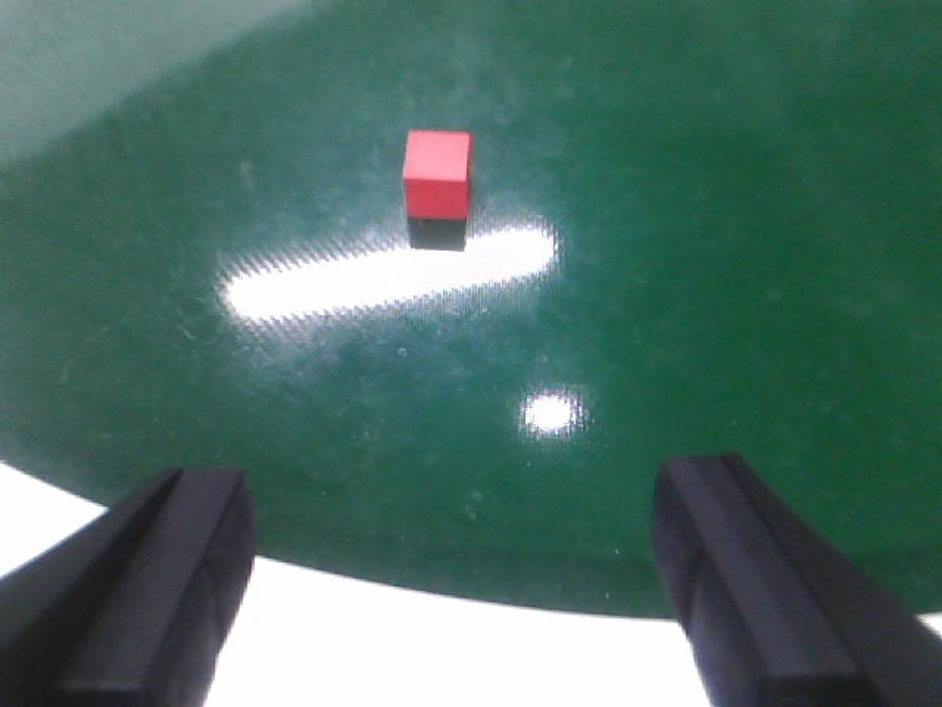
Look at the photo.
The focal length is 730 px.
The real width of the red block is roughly 3.5 cm.
